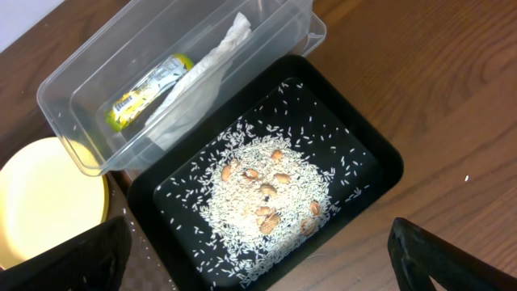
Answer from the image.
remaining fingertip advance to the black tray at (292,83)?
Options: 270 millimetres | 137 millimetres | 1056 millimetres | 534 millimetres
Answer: 270 millimetres
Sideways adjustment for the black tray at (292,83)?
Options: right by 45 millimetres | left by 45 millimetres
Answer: right by 45 millimetres
